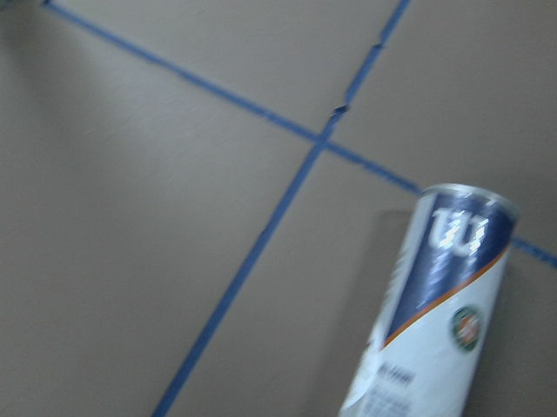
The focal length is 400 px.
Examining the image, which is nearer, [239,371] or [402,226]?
[239,371]

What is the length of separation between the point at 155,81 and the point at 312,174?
0.575 ft

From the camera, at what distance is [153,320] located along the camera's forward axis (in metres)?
0.327

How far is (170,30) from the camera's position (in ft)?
1.312

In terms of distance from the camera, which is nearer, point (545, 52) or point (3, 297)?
point (3, 297)

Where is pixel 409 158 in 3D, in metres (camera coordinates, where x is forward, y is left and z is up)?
(0.356, -0.115, 0.046)

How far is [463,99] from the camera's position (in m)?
0.369

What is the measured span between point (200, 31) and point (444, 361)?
1.173 feet

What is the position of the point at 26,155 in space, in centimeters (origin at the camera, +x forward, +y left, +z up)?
(36.9, 23.1, 5.0)

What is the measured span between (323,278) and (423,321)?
0.289 feet

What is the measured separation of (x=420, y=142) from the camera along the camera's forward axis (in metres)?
0.359

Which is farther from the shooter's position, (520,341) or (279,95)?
(279,95)

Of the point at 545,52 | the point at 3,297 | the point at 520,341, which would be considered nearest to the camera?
the point at 520,341

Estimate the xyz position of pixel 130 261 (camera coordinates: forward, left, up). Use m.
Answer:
(0.341, 0.125, -0.042)

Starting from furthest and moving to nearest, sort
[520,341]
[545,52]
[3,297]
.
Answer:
1. [545,52]
2. [3,297]
3. [520,341]

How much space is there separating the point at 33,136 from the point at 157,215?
0.144 metres

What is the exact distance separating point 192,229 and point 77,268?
0.102m

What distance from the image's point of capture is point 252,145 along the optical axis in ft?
1.196

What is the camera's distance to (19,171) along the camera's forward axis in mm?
365

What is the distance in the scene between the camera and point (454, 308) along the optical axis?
0.267m

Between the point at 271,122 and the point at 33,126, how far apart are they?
0.729ft

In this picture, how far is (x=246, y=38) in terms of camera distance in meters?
0.394

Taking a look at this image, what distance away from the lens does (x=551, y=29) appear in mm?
385
